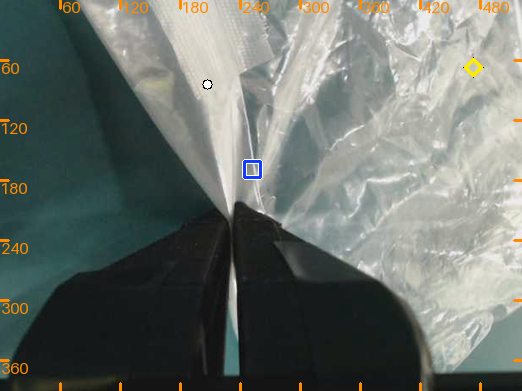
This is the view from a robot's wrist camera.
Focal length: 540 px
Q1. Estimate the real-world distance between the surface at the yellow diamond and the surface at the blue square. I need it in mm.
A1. 104mm.

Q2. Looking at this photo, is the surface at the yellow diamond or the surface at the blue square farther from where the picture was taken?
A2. The surface at the yellow diamond.

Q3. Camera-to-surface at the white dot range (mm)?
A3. 166mm.

